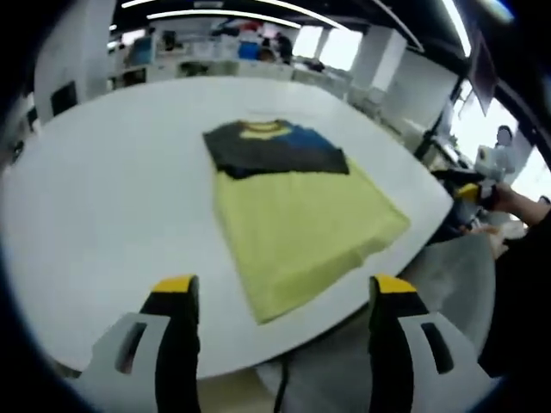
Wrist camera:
So how far away from us is the spot at (136, 220) in this picture? [centimeters] Just the number.
20.4
Can you tell me whether the spot at (354, 143) or the spot at (231, 52) is closer to the camera?
spot at (354, 143)
please estimate depth for the spot at (317, 353)
[centimeters] Just the number.
16.0
Compute the depth of the spot at (420, 124) in camera coordinates. [centimeters] Just the number.
339.1
